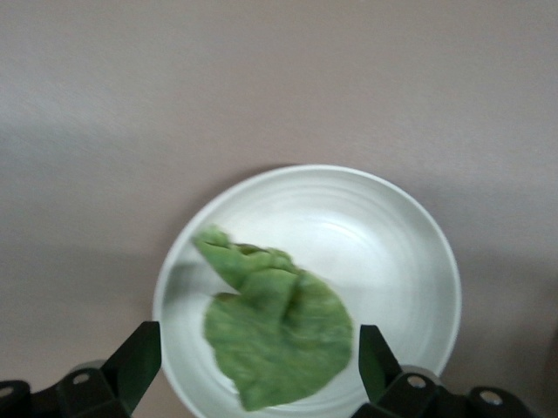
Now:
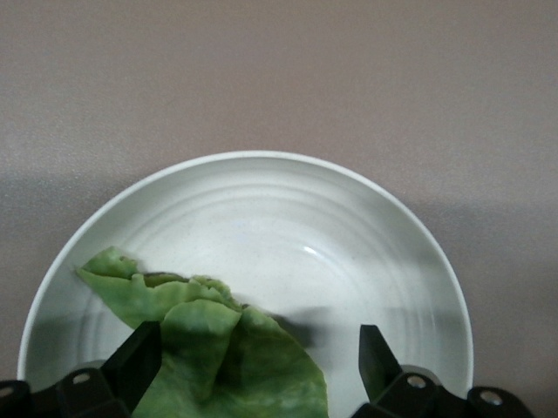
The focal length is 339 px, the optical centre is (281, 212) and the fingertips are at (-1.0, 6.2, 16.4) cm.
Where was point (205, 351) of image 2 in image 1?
[273, 302]
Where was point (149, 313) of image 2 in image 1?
[238, 271]
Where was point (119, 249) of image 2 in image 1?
[219, 226]
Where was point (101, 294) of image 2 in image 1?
[208, 257]
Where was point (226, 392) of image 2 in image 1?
[286, 329]
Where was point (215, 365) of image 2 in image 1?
[279, 310]
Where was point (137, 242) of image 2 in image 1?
[230, 221]
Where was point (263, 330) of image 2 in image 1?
[313, 288]
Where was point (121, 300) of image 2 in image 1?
[221, 262]
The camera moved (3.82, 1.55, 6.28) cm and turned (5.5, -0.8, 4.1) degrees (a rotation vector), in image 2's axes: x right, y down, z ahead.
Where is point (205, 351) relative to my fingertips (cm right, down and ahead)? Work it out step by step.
Same point in image 1: (273, 302)
Lens distortion: small
With the camera's turn undone = (273, 302) rotated by (-5.5, 0.8, -4.1) degrees = (285, 338)
Shift in x = 285 - 205 = 80 px
Pixels from centre = 285 - 281 = 4 px
Depth = (focal length * move right - pixels from centre * move ahead) / shift = (339 * 3.82 - 4 * 6.28) / 80 = (1294.98 - 25.12) / 80 = 1269.86 / 80 = 15.9 cm
Right of the camera = (x - centre x) * depth / focal length = (205 - 281) * 15.9 / 339 = -3.6 cm
Down from the camera = (y - centre y) * depth / focal length = (351 - 212) * 15.9 / 339 = 6.5 cm
From the fingertips = (right, down, depth) - fingertips = (-3.6, 6.5, 15.9) - (-1.0, 6.2, 16.4) = (-2.6, 0.3, -0.5) cm
If I closed now, would that point be between the fingertips? maybe
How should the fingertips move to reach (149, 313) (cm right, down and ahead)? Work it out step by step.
Same point in image 1: (238, 271)
Lens distortion: small
With the camera's turn undone = (238, 271) rotated by (-5.5, 0.8, -4.1) degrees = (247, 308)
Shift in x = 247 - 149 = 98 px
Pixels from centre = 247 - 281 = -34 px
Depth = (focal length * move right - pixels from centre * move ahead) / shift = (339 * 3.82 - (-34) * 6.28) / 98 = (1294.98 - (-213.52)) / 98 = 1508.5 / 98 = 15.4 cm
Right of the camera = (x - centre x) * depth / focal length = (149 - 281) * 15.4 / 339 = -6.0 cm
Down from the camera = (y - centre y) * depth / focal length = (313 - 212) * 15.4 / 339 = 4.6 cm
From the fingertips = (right, down, depth) - fingertips = (-6.0, 4.6, 15.4) - (-1.0, 6.2, 16.4) = (-5.0, -1.6, -1.0) cm
If I closed now, would that point be between the fingertips? no
